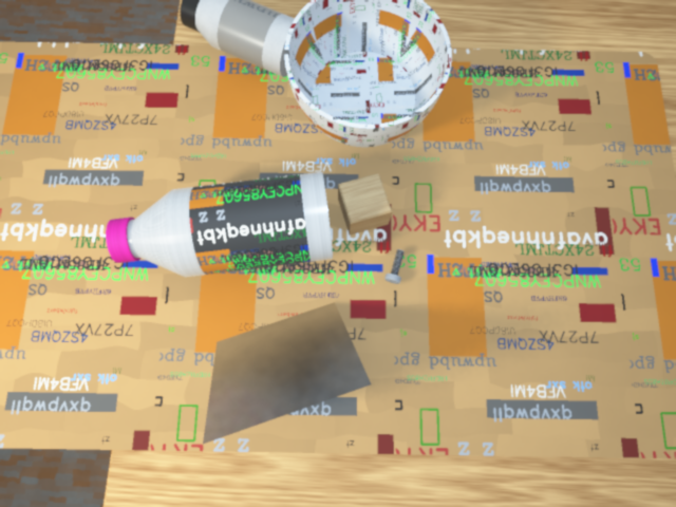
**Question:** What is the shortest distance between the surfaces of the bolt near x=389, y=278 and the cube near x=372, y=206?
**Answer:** Around 21 mm.

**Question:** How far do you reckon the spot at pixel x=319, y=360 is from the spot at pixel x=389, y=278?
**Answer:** Around 91 mm.

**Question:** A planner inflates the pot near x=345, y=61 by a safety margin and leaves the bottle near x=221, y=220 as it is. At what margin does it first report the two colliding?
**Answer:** Around 29 mm.

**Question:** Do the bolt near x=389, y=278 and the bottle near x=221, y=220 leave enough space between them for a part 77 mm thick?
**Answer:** No.

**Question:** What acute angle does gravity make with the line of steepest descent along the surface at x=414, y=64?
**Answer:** Around 23 deg.

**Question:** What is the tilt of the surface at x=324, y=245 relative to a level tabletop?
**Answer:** Around 58 deg.

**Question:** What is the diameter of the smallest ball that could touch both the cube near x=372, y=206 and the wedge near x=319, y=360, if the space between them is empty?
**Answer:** Around 51 mm.

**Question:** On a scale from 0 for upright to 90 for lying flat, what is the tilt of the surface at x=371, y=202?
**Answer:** Around 90 deg.

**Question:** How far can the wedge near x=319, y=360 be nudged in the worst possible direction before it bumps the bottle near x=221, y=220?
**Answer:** Around 33 mm.

